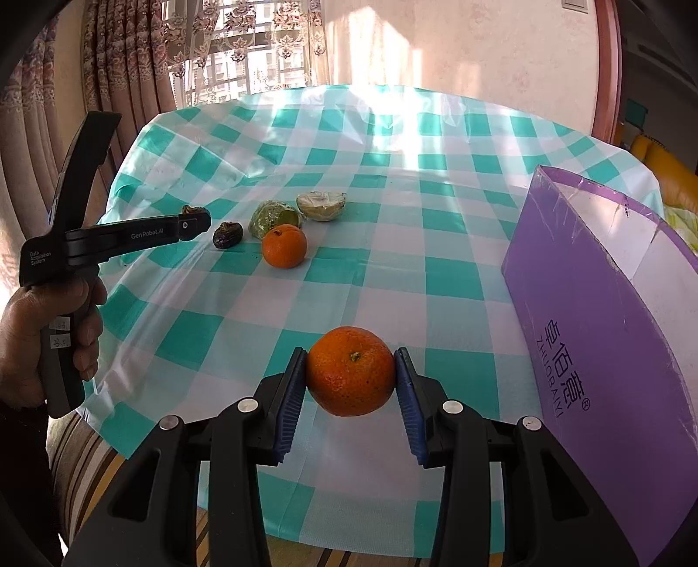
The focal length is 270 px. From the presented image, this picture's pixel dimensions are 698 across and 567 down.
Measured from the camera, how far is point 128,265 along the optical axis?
11.21 inches

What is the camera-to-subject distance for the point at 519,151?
424 millimetres

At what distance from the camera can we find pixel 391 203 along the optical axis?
0.359 metres

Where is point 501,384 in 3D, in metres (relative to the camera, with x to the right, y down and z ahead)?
(0.110, 0.069, 0.164)

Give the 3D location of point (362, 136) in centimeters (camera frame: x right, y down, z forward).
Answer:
(2.6, -33.7, 52.2)

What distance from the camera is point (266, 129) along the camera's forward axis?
0.520 m

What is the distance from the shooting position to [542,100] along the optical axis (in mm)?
499

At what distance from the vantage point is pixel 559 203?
0.425 ft

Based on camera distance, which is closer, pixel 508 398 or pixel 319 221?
pixel 508 398

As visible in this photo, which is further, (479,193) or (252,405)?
(479,193)

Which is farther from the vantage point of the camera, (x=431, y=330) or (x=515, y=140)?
(x=515, y=140)

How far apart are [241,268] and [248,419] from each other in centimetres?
22.6

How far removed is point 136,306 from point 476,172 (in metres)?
0.573

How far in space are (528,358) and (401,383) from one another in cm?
14.6

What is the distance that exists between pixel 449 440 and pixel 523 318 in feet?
0.569

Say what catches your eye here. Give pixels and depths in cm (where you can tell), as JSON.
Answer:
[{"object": "purple box", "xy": [611, 349]}, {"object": "orange", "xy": [351, 371], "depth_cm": 10.2}]

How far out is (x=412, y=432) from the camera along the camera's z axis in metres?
0.077

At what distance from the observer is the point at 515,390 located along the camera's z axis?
6.25 inches
